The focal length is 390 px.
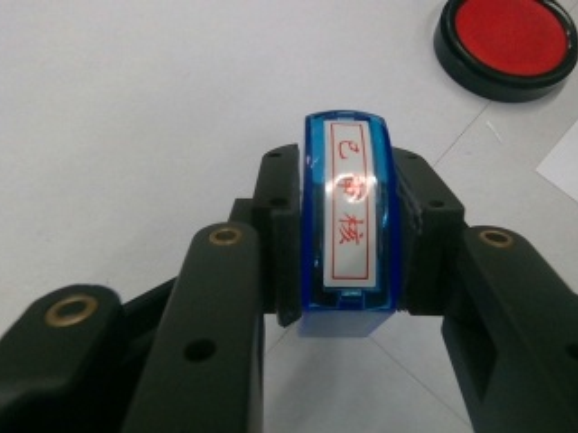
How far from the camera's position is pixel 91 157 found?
0.576 feet

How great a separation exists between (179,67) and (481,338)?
0.584ft

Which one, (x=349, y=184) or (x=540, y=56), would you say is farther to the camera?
(x=540, y=56)

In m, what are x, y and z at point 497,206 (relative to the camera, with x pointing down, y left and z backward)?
(-0.004, -0.090, -0.164)

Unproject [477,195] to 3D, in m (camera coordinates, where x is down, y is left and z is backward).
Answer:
(-0.009, -0.082, -0.166)

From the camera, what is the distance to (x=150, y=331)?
74 millimetres

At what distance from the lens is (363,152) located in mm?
101

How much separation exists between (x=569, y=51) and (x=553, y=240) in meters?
0.096

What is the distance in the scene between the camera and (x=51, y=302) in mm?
65

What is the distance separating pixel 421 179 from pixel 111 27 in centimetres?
18.5

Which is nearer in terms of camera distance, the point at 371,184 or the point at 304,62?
the point at 371,184

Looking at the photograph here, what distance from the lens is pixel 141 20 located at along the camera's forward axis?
0.672 feet

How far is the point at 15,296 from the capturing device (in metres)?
0.153

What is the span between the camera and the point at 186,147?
17.7cm

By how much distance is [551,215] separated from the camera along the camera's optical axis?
0.162 meters

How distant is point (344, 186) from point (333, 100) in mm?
102

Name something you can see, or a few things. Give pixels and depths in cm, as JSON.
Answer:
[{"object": "blue stamp", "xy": [347, 224], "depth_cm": 9.5}]

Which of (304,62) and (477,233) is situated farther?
(304,62)
